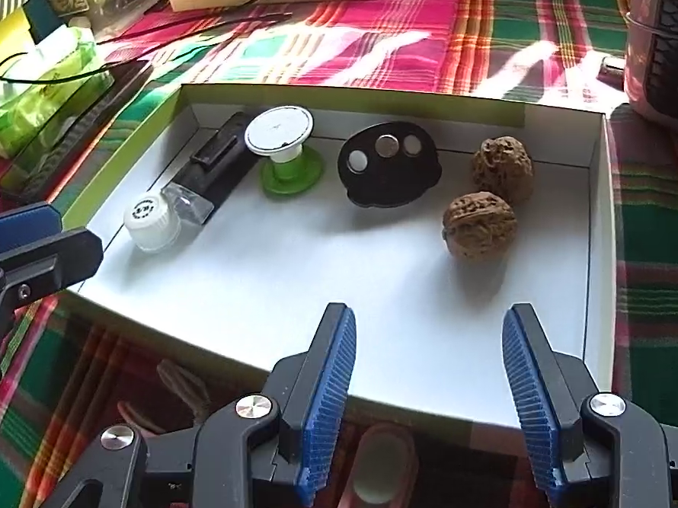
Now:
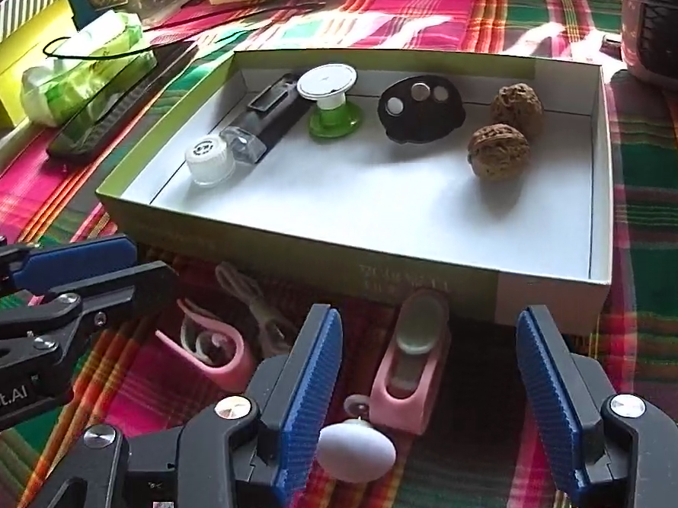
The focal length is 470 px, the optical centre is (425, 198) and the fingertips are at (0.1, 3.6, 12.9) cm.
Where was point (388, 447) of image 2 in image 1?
out of view
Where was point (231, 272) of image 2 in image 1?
[174, 373]
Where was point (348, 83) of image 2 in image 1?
[303, 133]
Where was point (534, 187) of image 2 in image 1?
[521, 266]
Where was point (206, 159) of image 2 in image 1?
[145, 224]
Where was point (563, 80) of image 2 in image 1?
[557, 127]
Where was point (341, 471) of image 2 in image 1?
out of view
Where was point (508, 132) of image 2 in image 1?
[491, 204]
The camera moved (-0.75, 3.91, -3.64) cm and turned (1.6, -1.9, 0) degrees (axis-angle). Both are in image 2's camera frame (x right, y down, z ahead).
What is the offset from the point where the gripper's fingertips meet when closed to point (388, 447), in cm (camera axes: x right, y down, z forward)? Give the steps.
In image 1: out of view, so can't triangulate
Estimated depth ≈ 12.9 cm
Right of the camera ≈ -1.1 cm
Down from the camera ≈ 7.6 cm
From the fingertips = (right, down, depth) - fingertips = (-1.1, 7.6, 12.9) - (0.1, 3.6, 12.9) = (-1.2, 4.0, 0.0) cm
Would closing now pinch that exact spot? no
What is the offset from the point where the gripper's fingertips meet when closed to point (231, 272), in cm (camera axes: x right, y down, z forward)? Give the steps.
In image 1: (174, 373)
Lens distortion: too large to triangulate
Estimated depth ≈ 18.9 cm
Right of the camera ≈ -8.3 cm
Down from the camera ≈ 3.2 cm
From the fingertips = (right, down, depth) - fingertips = (-8.3, 3.2, 18.9) - (0.1, 3.6, 12.9) = (-8.4, -0.4, 6.0) cm
Would closing now pinch that exact spot? no
